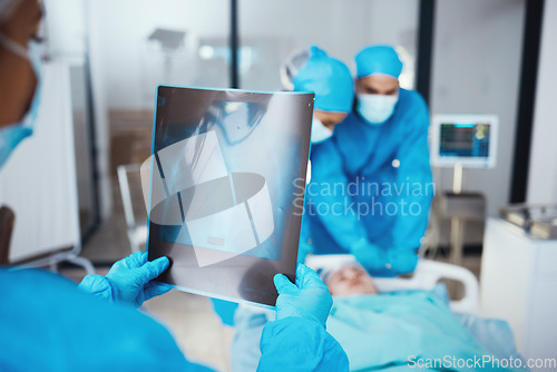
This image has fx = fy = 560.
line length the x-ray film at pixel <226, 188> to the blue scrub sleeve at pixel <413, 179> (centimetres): 83
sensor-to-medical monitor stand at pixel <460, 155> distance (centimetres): 255
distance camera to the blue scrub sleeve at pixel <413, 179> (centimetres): 178
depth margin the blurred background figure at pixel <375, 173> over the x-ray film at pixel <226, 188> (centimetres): 73
